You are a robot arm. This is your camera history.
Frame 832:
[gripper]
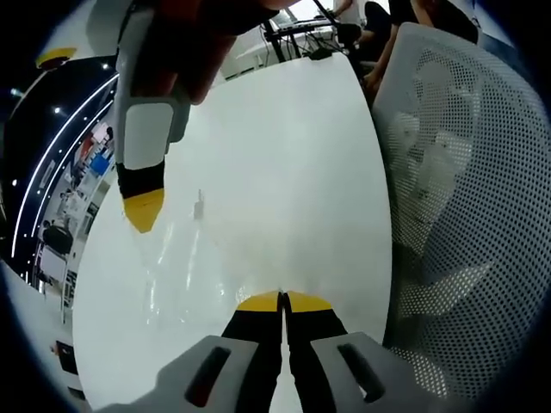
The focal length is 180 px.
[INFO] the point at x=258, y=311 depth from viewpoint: 8.1 cm.
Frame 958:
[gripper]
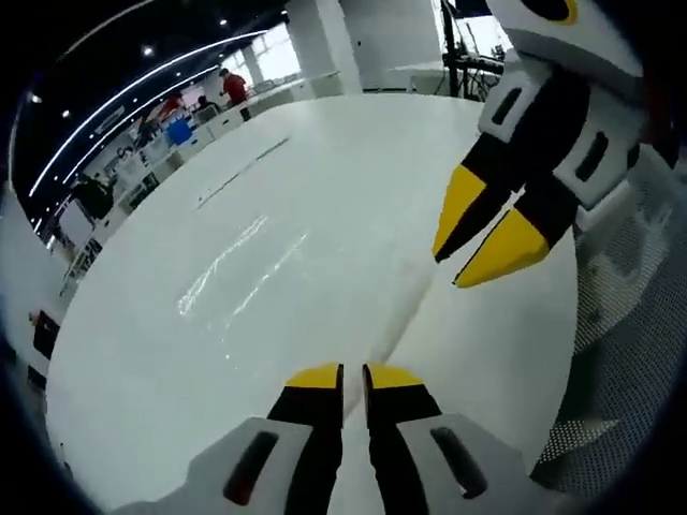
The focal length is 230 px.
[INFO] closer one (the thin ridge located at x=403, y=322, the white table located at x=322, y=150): The thin ridge.
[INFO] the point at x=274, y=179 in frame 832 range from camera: 23.0 cm.
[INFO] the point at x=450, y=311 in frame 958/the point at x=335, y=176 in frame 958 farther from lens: The point at x=335, y=176 in frame 958.
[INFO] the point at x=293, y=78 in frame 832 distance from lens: 42.5 cm.
